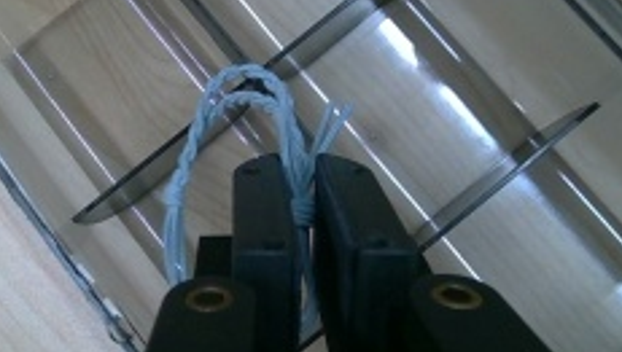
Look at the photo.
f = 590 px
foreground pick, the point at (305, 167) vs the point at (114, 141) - the point at (305, 167)
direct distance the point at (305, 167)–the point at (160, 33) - 85 mm
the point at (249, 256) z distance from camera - 75 mm
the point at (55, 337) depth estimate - 163 mm
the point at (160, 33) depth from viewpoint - 172 mm
